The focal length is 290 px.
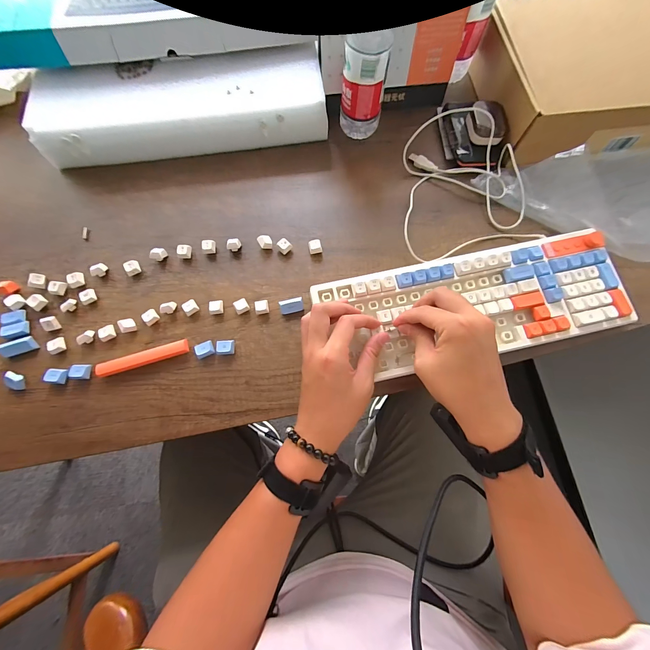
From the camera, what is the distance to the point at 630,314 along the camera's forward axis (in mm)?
378

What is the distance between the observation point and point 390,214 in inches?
17.91

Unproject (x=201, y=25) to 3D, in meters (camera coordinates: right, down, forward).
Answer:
(-0.185, -0.449, 0.438)

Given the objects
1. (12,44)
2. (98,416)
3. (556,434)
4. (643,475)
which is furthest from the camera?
(556,434)

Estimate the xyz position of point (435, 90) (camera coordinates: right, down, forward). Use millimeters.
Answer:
(193, -408, 508)

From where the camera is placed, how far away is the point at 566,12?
0.446 meters

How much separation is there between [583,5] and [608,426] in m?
1.071

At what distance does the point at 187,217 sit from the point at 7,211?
316 millimetres

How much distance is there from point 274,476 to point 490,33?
72.5 centimetres

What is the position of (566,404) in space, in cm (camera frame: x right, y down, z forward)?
(85.5, 28.3, 103.6)

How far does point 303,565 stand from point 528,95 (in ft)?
2.399

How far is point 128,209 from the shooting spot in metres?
0.460

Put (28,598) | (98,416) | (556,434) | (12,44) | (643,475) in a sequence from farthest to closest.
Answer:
(556,434), (643,475), (28,598), (12,44), (98,416)

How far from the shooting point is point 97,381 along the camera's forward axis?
38.4cm

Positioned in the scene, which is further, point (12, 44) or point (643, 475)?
point (643, 475)

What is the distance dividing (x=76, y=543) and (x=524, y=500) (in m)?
1.338

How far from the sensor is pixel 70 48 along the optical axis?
1.442ft

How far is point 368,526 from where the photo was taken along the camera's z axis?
45.4 cm

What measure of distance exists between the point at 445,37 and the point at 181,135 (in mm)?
425

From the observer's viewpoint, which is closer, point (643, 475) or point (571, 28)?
point (571, 28)

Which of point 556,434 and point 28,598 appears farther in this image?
point 556,434

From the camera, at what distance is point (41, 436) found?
13.85 inches

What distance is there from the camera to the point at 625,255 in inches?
17.11
